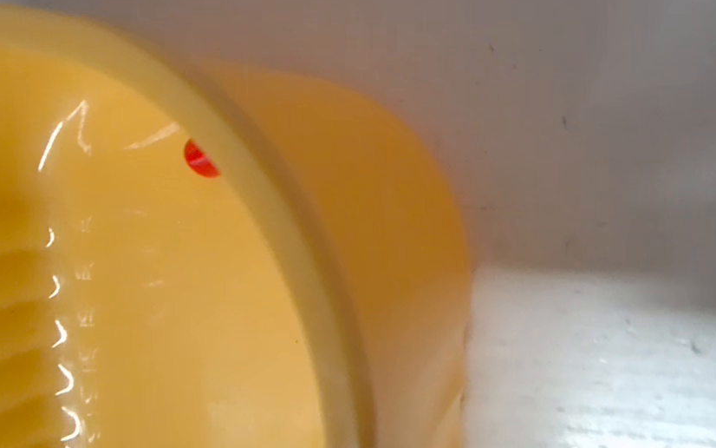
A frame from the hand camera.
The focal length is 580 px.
the point at [380, 19] depth estimate ... 13.4 centimetres
the point at [514, 88] depth estimate ... 12.0 centimetres
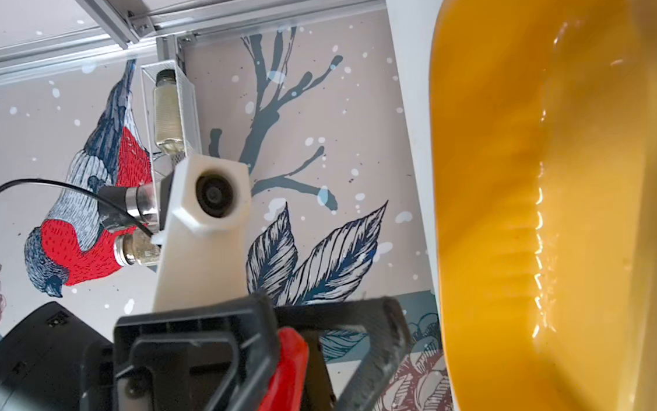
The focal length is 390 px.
the point at [264, 25] depth estimate ... 64.0 centimetres
the point at [615, 233] depth estimate ... 19.0 centimetres
